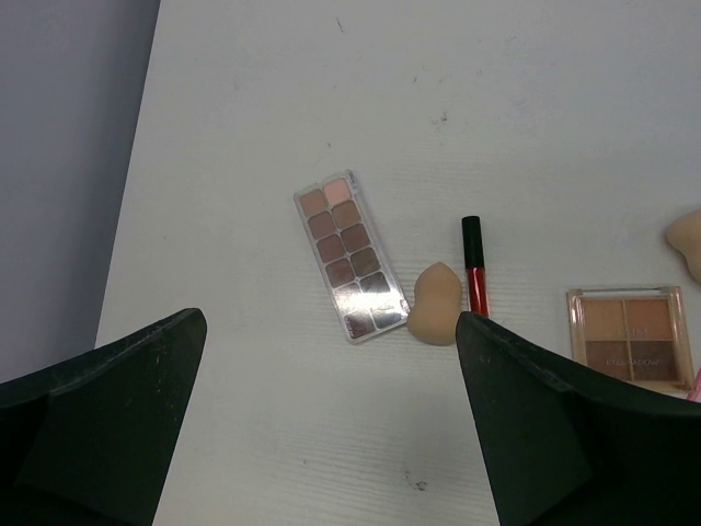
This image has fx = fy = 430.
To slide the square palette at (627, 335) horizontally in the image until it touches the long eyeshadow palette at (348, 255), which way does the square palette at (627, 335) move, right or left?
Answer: Left.
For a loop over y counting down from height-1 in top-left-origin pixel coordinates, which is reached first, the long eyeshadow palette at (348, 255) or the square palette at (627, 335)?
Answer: The square palette.
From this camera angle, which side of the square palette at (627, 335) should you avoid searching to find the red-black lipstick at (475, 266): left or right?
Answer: Right.
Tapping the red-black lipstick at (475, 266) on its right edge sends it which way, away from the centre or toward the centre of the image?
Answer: Toward the centre.
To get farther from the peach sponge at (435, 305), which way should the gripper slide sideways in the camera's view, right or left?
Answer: Left.
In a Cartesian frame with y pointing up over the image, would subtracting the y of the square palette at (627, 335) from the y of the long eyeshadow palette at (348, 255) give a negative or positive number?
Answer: Positive.
